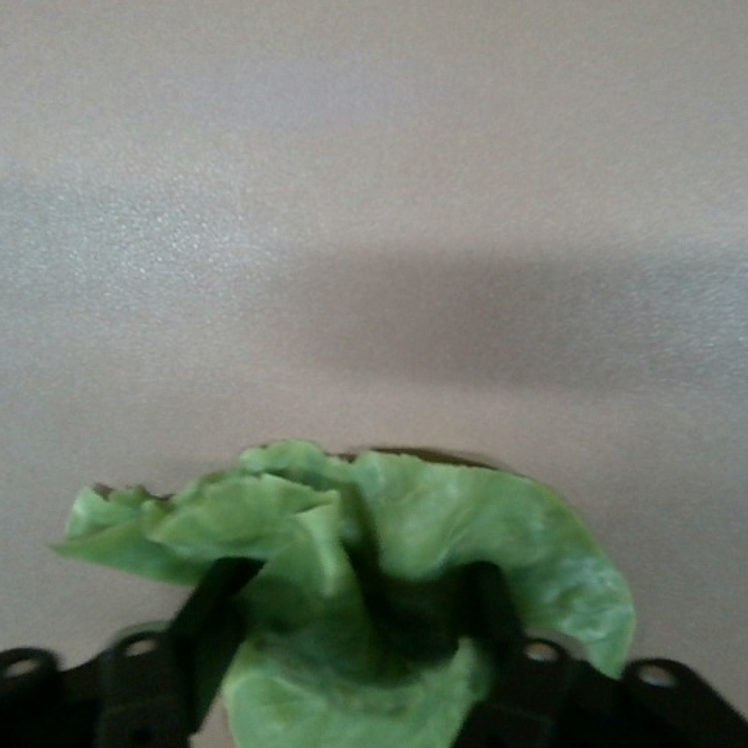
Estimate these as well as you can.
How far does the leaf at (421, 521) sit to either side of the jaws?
1.7 centimetres to the right
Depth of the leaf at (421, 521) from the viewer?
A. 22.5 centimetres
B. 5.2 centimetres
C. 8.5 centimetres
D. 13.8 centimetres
D.
